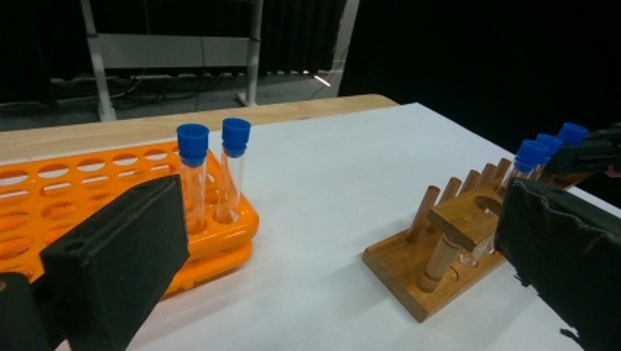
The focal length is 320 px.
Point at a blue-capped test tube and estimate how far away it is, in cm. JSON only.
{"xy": [236, 126], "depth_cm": 18.1}
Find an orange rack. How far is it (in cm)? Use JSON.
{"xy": [57, 189], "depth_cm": 21.1}
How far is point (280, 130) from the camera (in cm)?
43.4
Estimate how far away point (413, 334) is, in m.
0.223
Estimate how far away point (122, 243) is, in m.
0.061
